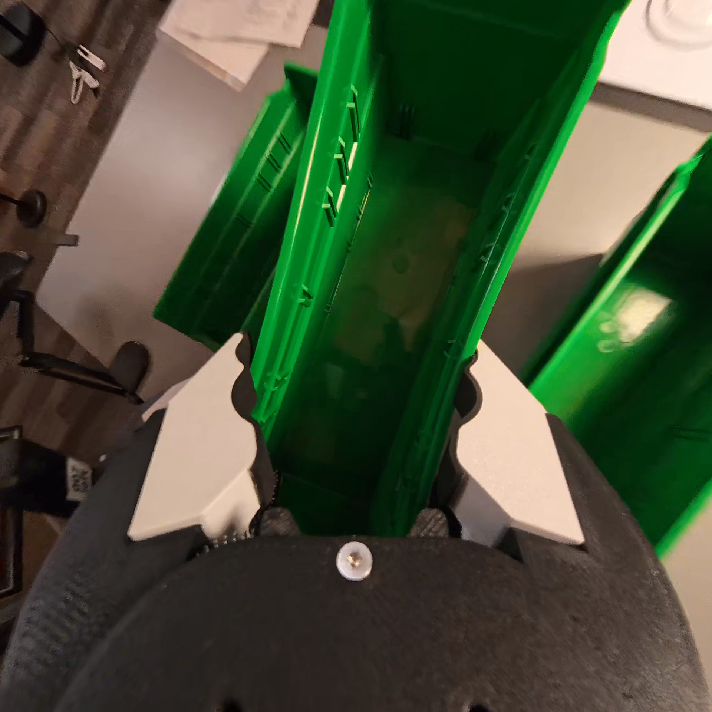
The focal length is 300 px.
Now determine: pixel (x=269, y=391) or pixel (x=66, y=449), which is farther from the camera?
Answer: Pixel (x=66, y=449).
Now determine: pixel (x=270, y=284) or pixel (x=249, y=197), which is farther from the camera?
Answer: Pixel (x=249, y=197).
Now determine: pixel (x=661, y=314) or pixel (x=333, y=273), which is farther from the camera?
Answer: Pixel (x=661, y=314).
